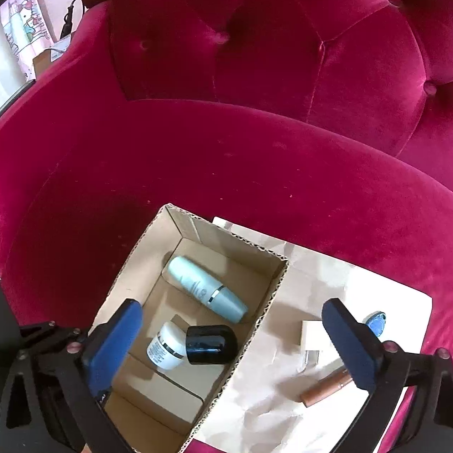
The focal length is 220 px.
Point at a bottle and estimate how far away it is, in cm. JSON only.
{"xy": [207, 289], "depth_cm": 19.0}
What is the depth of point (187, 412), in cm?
16.5
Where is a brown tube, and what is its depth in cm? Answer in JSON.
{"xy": [324, 387], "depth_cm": 16.2}
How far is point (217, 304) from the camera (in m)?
0.187
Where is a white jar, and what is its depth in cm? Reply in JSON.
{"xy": [166, 346], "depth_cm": 16.4}
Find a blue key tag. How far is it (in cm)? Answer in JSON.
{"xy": [374, 323], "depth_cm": 18.5}
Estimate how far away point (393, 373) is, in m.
0.049
